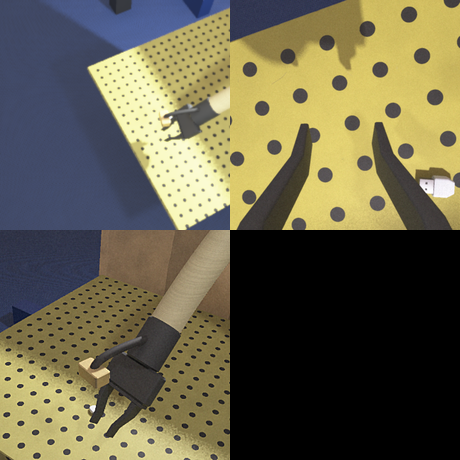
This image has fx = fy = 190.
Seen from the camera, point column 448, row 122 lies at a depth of 16.6cm.
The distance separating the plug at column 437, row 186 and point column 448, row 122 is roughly 5.5cm.
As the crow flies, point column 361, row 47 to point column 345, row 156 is 9.9cm.
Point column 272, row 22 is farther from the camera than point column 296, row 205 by 87.6cm.
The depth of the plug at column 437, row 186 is 16.1cm.
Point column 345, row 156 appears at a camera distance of 17.3cm.
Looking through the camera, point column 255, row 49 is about 17.6cm away.
